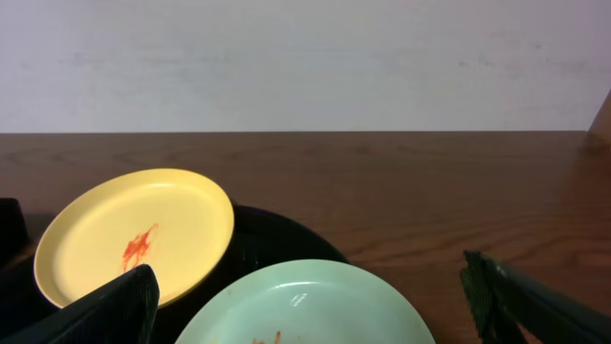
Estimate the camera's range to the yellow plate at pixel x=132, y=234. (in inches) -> 12.8 in
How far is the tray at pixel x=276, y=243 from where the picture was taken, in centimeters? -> 32.9 cm
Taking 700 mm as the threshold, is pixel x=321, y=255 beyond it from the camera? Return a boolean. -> False
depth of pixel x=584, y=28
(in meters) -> 0.574 m
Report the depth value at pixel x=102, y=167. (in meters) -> 0.503 m
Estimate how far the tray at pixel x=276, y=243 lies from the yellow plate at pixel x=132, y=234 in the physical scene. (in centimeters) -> 15.2 cm
